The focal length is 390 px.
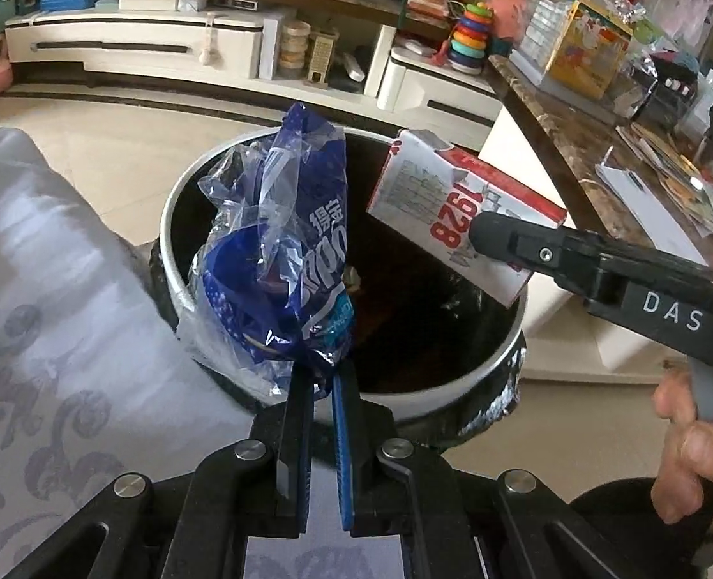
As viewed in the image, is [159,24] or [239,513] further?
[159,24]

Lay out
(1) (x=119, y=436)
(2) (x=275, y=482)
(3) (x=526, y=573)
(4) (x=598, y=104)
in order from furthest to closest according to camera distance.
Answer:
1. (4) (x=598, y=104)
2. (1) (x=119, y=436)
3. (2) (x=275, y=482)
4. (3) (x=526, y=573)

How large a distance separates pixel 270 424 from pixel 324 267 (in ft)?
0.152

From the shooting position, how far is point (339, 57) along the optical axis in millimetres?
1179

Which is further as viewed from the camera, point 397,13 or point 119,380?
point 397,13

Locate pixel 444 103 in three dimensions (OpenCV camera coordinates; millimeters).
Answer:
(281, -567, 1101)

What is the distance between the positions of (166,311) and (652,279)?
20.1 cm

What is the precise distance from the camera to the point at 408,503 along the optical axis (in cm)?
6.8

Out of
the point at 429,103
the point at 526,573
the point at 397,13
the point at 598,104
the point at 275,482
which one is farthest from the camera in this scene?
the point at 429,103

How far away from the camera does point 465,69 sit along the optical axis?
1.047m

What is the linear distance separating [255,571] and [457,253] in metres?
0.160

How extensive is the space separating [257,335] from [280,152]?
2.13 inches

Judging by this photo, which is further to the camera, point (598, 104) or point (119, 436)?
point (598, 104)

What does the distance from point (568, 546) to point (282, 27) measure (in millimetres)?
1263

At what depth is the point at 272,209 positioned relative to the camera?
0.353 feet

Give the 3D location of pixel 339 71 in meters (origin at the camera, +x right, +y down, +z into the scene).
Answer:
(-0.044, -0.736, 1.193)

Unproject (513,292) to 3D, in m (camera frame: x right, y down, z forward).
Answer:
(0.075, 0.002, 0.178)

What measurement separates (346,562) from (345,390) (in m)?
0.074

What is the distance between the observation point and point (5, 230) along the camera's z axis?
150 millimetres

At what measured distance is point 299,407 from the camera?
95mm

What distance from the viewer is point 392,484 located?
0.075 meters

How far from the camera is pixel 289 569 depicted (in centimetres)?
11.2

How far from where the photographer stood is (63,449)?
0.109 metres
